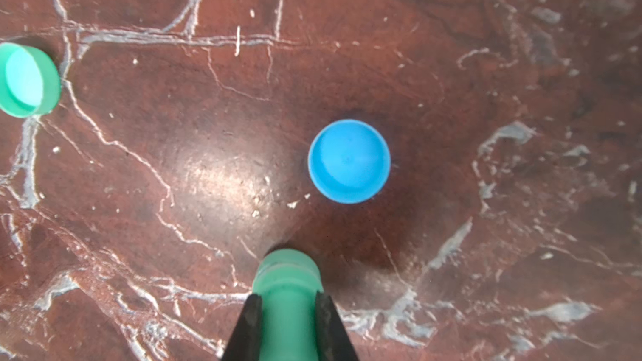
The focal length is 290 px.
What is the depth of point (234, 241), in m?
0.117
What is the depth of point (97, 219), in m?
0.127
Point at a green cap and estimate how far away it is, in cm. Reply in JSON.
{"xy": [23, 79], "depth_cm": 11.7}
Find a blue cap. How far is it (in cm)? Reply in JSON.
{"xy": [348, 155], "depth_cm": 10.1}
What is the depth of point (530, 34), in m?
0.087
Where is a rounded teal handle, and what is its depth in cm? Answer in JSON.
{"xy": [289, 279], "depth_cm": 9.3}
